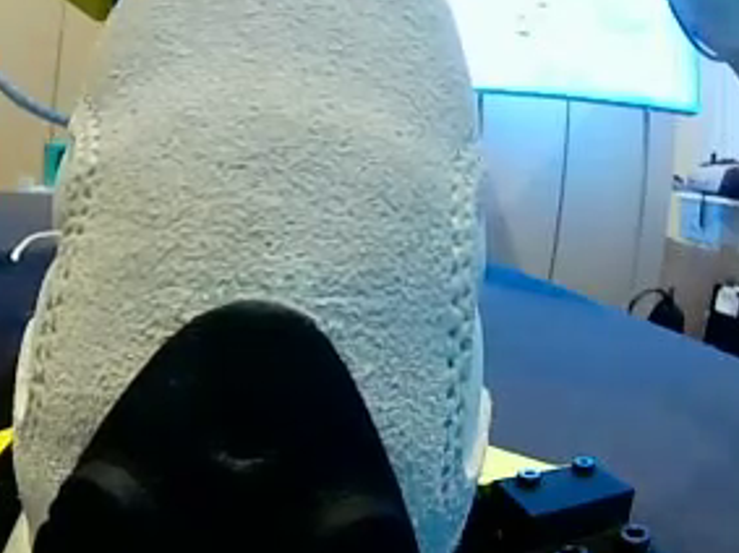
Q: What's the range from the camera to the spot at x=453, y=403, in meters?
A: Approximately 0.068 m.
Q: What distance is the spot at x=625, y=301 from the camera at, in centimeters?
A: Approximately 265.0 cm.
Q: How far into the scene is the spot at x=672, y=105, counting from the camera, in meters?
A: Approximately 1.693 m.
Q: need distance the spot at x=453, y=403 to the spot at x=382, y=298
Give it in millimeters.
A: Approximately 17 mm.
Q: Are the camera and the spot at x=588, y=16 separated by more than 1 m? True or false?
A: True.
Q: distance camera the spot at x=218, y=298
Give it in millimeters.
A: Approximately 59 mm.
